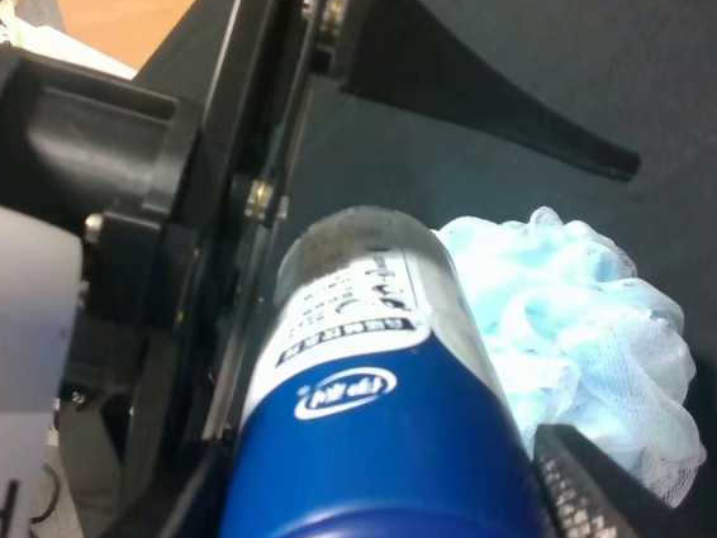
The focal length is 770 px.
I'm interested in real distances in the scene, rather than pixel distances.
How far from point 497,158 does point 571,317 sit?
149 millimetres

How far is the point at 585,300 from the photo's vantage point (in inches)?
10.97

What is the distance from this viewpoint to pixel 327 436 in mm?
90

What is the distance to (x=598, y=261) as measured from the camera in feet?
0.971

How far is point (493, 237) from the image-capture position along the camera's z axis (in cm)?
29.8

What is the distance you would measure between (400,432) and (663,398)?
0.698 feet

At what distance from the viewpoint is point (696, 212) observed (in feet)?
1.114

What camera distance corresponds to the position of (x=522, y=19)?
41.2 centimetres

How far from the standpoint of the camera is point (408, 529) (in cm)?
7.7

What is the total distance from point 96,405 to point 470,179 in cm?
28.1

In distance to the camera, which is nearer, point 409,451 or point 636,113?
point 409,451

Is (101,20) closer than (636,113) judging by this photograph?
No

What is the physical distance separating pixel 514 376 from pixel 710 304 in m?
0.114

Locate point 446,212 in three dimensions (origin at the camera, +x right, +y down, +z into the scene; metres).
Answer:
(0.047, -0.031, 0.415)

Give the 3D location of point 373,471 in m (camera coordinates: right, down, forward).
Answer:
(0.002, 0.022, 0.083)

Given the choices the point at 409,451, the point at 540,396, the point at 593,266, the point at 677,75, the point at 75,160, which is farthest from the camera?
the point at 677,75

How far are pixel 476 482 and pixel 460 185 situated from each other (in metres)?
0.337

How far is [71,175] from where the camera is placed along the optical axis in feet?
0.354

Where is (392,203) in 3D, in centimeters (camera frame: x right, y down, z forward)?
(1.9, -3.7, 43.7)

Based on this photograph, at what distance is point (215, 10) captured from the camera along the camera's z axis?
578mm

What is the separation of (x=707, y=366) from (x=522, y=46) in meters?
0.188

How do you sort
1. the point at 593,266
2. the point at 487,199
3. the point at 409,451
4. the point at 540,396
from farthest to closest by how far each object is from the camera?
the point at 487,199
the point at 593,266
the point at 540,396
the point at 409,451

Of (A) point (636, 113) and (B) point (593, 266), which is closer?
(B) point (593, 266)
